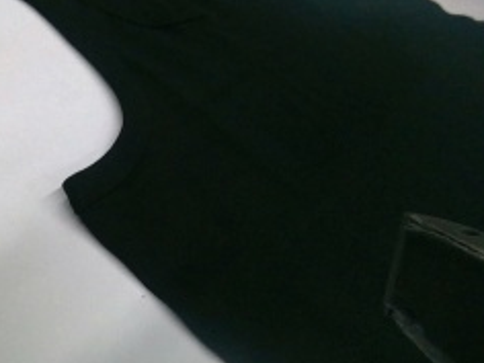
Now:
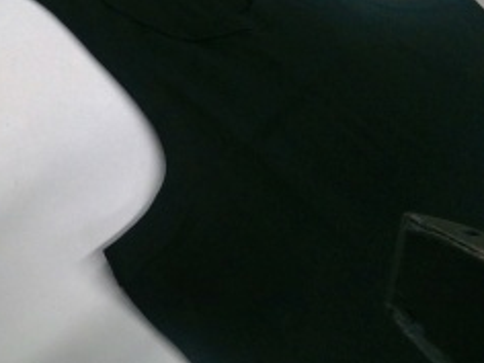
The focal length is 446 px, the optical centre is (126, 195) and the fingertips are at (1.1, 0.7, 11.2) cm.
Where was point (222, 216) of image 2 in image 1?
[171, 160]
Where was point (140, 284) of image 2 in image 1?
[94, 212]
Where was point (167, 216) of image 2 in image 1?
[121, 159]
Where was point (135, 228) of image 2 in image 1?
[93, 169]
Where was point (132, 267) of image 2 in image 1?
[88, 198]
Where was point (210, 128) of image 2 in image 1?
[165, 93]
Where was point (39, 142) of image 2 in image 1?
[15, 105]
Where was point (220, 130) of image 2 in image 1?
[174, 94]
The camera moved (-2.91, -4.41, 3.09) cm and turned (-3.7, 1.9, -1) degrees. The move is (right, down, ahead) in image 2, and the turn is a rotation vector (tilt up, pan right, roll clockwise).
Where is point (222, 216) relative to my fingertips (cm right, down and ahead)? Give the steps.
Match in image 1: (171, 160)
Lens distortion: small
Without the rotation = (171, 160) rotated by (3.7, -1.9, 1) degrees = (157, 132)
Disparity in y = 132 - 216 = -84 px
Pixels from centre = 132 - 195 = -63 px
Depth = (focal length * move down - pixels from centre * move ahead) / disparity = (446 * (-4.41) - (-63) * 3.09) / (-84) = (-1966.86 - (-194.67)) / (-84) = -1772.19 / (-84) = 21.1 cm
Right of the camera = (x - centre x) * depth / focal length = (222 - 126) * 21.1 / 446 = 4.5 cm
Down from the camera = (y - centre y) * depth / focal length = (216 - 195) * 21.1 / 446 = 1.0 cm
Offset = (right, down, depth) - fingertips = (4.5, 1.0, 21.1) - (1.1, 0.7, 11.2) = (3.4, 0.3, 9.9) cm
Is that point where the fingertips would close? no
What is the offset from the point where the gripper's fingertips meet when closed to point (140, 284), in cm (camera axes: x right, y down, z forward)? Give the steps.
Match in image 1: (94, 212)
Lens distortion: small
Without the rotation = (94, 212) rotated by (3.7, -1.9, 1) degrees = (79, 183)
Disparity in y = 183 - 284 = -101 px
Pixels from centre = 183 - 195 = -12 px
Depth = (focal length * move down - pixels from centre * move ahead) / disparity = (446 * (-4.41) - (-12) * 3.09) / (-101) = (-1966.86 - (-37.08)) / (-101) = -1929.78 / (-101) = 19.1 cm
Right of the camera = (x - centre x) * depth / focal length = (140 - 126) * 19.1 / 446 = 0.6 cm
Down from the camera = (y - centre y) * depth / focal length = (284 - 195) * 19.1 / 446 = 3.8 cm
Offset = (right, down, depth) - fingertips = (0.6, 3.8, 19.1) - (1.1, 0.7, 11.2) = (-0.5, 3.1, 7.9) cm
Is that point where the fingertips would close? no
